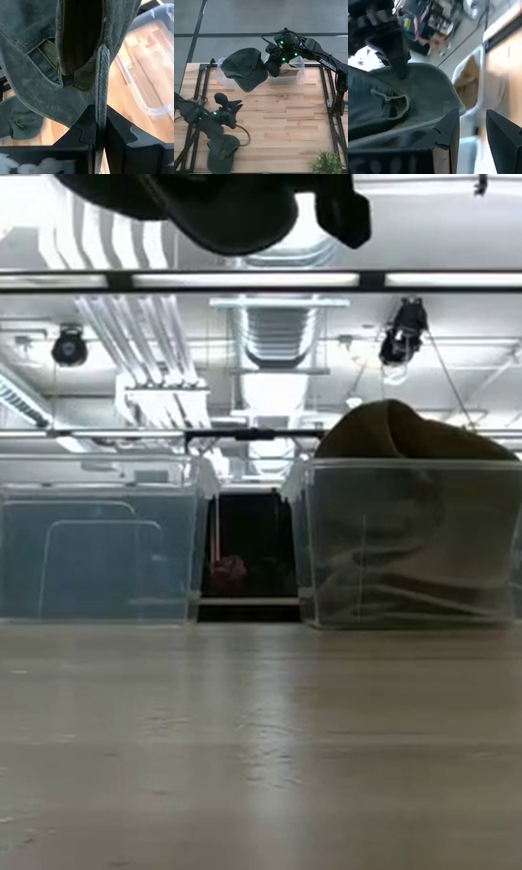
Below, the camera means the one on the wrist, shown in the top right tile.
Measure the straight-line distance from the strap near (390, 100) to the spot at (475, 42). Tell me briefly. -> Somewhere around 114.6 in.
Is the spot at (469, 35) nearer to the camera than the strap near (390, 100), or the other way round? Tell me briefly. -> The strap near (390, 100).
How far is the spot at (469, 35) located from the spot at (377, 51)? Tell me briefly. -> Looks like 131.7 in.
